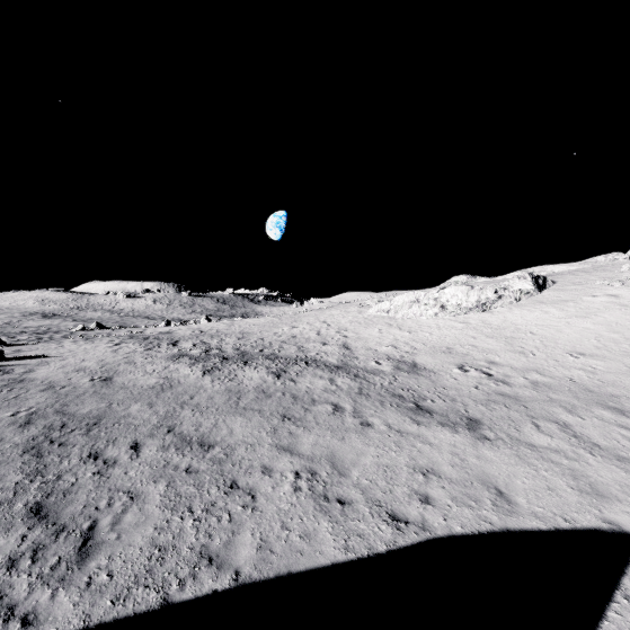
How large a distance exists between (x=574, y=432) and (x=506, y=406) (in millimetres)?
2440

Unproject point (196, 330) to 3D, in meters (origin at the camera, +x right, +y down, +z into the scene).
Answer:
(-12.71, 1.69, 39.55)

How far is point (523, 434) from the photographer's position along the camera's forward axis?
1197cm

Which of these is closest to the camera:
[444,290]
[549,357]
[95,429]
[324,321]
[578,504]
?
[578,504]

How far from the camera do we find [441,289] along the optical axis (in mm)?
30640

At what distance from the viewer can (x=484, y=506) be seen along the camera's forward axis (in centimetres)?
870

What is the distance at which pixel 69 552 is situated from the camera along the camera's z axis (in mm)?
7162

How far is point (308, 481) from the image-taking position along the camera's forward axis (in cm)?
958

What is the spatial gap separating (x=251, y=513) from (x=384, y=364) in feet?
42.1

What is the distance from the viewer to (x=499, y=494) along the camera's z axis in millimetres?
9124

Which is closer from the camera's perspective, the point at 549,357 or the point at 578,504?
the point at 578,504

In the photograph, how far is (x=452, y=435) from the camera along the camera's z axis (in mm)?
12024

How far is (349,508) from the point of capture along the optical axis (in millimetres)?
8603

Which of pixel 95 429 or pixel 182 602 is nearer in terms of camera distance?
pixel 182 602

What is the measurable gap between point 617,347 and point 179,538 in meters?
21.6

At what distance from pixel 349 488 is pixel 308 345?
1679cm

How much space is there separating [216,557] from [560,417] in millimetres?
12371

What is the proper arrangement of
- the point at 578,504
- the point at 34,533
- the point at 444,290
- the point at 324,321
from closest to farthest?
the point at 34,533
the point at 578,504
the point at 444,290
the point at 324,321

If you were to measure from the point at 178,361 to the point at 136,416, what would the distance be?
880 centimetres

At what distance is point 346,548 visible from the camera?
7464 mm

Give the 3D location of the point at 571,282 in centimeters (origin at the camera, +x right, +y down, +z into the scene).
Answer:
(2213, -279, 3012)

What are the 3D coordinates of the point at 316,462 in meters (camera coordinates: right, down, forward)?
(0.05, 4.19, 10.43)

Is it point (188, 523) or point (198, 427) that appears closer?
point (188, 523)
